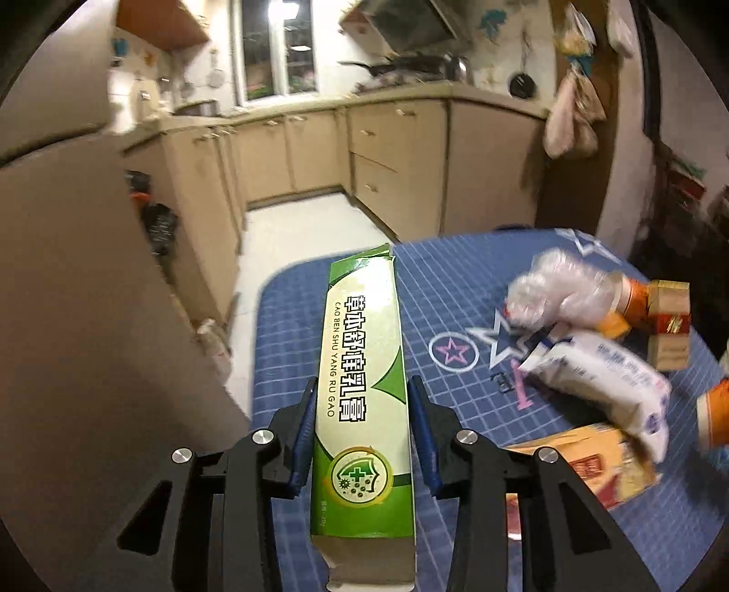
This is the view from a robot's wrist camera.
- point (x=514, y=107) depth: 653 millimeters
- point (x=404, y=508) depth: 71 millimeters
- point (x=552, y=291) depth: 176 millimeters
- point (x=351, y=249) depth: 1426 millimeters
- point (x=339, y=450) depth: 89 millimeters
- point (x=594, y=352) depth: 151 millimeters
